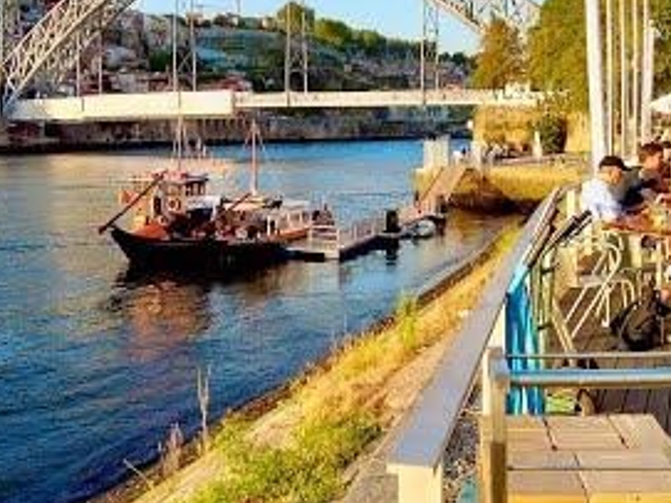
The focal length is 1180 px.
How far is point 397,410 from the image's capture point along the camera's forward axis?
7666 millimetres

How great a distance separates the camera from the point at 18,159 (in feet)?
245

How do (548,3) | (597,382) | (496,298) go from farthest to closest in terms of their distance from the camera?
1. (548,3)
2. (496,298)
3. (597,382)

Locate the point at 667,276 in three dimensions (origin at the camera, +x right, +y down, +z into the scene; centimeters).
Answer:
(167, 12, 607)

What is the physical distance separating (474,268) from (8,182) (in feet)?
128

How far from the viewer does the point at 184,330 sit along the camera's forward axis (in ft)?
59.9

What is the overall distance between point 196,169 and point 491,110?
1455 cm

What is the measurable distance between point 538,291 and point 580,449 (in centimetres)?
181

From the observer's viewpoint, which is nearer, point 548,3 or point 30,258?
point 30,258

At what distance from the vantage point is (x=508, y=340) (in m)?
3.25

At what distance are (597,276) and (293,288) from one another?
656 inches

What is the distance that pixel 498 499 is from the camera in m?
1.93

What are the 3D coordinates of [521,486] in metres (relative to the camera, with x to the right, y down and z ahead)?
(0.36, 0.46, 2.36)

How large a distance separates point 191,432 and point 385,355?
2.52m

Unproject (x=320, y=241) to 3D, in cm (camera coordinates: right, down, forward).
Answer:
(-36, -24, 2746)

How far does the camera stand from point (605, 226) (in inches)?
221

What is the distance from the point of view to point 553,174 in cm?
3254

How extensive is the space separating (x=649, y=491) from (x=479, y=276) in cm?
1340

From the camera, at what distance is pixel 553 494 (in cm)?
232

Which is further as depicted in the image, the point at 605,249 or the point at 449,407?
the point at 605,249

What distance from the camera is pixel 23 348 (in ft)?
55.7

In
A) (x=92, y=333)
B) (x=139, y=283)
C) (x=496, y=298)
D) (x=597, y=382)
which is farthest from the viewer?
(x=139, y=283)

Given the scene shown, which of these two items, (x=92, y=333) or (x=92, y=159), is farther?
(x=92, y=159)
